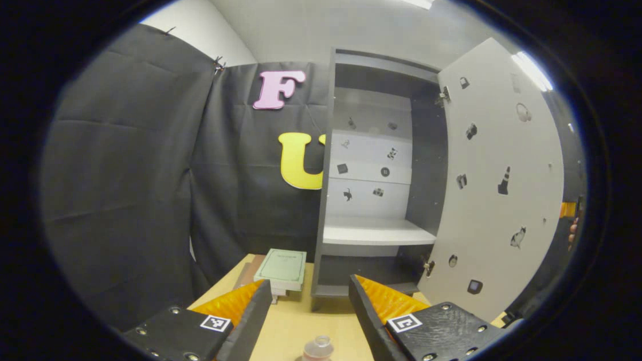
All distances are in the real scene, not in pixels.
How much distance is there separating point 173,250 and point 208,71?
4.349 feet

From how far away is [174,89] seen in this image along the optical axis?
0.649 m

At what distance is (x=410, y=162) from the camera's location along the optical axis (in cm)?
75.2

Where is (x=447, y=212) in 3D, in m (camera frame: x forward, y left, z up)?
(0.441, -0.376, -0.100)

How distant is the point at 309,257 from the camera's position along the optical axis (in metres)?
0.937

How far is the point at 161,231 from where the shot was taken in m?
0.636

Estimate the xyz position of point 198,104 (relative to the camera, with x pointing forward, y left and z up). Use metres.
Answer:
(0.860, 0.754, 0.560)

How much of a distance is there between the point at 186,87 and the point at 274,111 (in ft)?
1.986

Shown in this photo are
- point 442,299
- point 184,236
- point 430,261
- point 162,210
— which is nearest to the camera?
point 442,299

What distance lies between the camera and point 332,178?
0.754 metres

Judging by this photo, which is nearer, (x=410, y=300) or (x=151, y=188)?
(x=410, y=300)

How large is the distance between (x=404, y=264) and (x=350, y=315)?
0.324 metres

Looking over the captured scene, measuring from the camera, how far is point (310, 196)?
36.75 inches

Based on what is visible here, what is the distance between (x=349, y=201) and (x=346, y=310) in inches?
20.12

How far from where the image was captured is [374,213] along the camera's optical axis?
75.7 centimetres

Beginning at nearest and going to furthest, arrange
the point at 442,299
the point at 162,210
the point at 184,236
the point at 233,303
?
the point at 233,303 < the point at 442,299 < the point at 162,210 < the point at 184,236

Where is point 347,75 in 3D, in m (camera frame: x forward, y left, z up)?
(0.576, -0.106, 0.448)

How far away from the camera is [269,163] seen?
93.9cm

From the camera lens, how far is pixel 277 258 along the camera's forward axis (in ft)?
2.356

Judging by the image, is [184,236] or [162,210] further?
[184,236]

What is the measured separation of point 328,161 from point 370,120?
0.435 metres

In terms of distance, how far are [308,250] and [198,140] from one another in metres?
0.982

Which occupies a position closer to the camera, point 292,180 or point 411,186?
point 411,186
